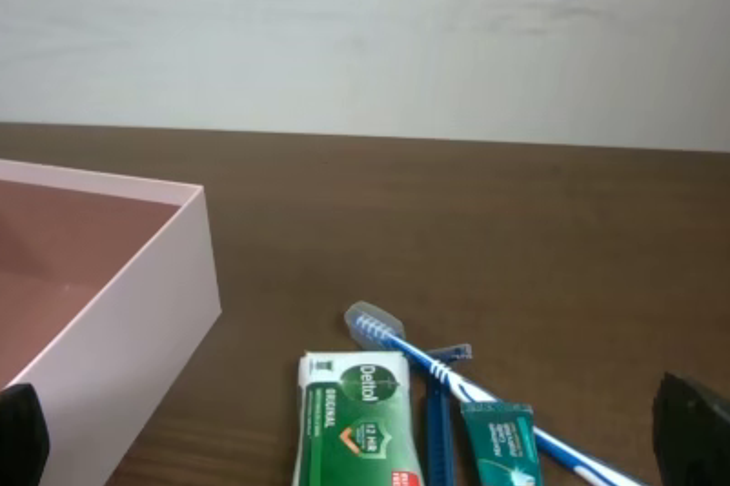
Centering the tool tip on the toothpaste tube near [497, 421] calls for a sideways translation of 8.0 centimeters to the right.
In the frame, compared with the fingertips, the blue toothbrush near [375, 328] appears higher.
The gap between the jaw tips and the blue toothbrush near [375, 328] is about 24.4 centimeters.
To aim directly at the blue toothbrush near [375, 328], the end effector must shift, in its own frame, down.
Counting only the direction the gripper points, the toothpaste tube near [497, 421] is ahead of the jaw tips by 14.0 centimeters.
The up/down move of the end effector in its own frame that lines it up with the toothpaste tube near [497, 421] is 14.1 centimeters down.
